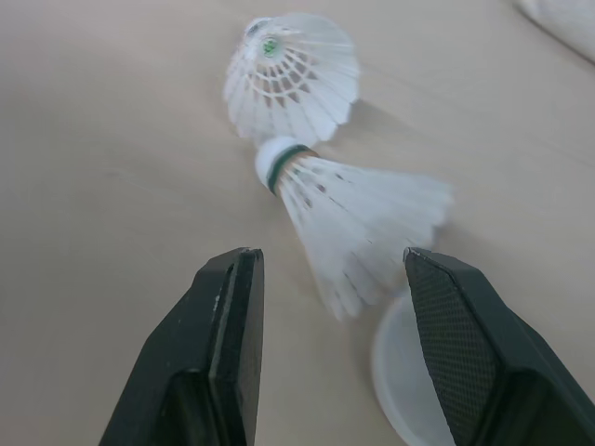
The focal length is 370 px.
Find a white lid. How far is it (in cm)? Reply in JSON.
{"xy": [273, 148], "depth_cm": 16.4}
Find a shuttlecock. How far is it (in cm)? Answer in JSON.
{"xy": [356, 217], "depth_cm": 15.1}
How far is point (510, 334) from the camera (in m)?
0.063
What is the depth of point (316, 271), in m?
0.147
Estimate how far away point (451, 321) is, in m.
0.073
